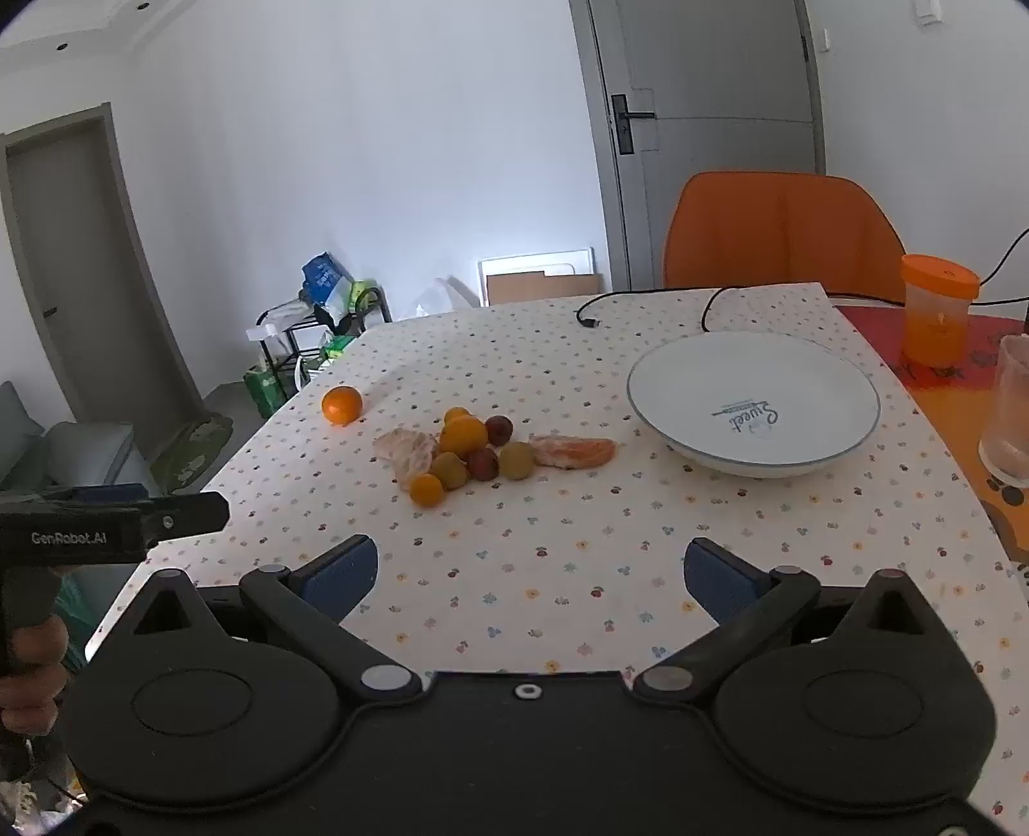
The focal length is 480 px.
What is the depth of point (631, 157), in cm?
152.7
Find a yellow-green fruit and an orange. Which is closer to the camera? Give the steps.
Yellow-green fruit: pixel (448, 468), depth ≈ 35.7 cm
Orange: pixel (345, 404), depth ≈ 46.7 cm
Compare the depths: 35.7 < 46.7
Closer: yellow-green fruit
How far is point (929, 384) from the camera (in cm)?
36.6
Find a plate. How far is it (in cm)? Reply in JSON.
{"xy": [741, 402], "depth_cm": 38.4}
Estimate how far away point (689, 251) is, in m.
0.740
